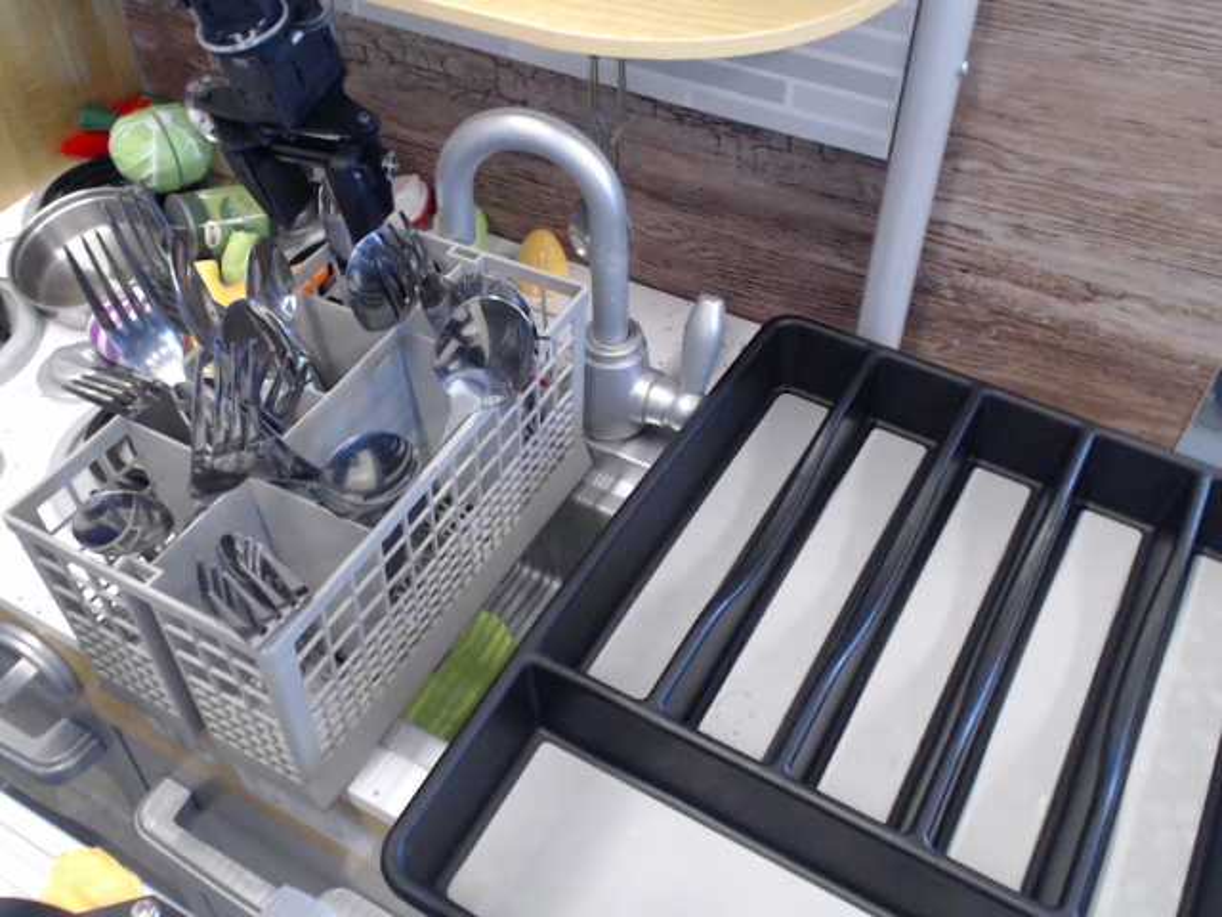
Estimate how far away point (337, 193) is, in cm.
54.2
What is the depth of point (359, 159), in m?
0.53
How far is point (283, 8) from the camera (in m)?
0.49
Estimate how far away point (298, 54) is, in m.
0.51
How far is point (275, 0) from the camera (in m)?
0.50
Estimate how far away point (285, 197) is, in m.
0.59
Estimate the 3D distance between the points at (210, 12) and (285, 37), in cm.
3.3
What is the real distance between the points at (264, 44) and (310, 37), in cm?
3.3
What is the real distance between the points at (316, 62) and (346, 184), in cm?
5.5
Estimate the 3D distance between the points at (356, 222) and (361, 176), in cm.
2.7
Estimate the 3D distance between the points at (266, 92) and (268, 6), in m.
0.04
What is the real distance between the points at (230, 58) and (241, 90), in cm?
1.7
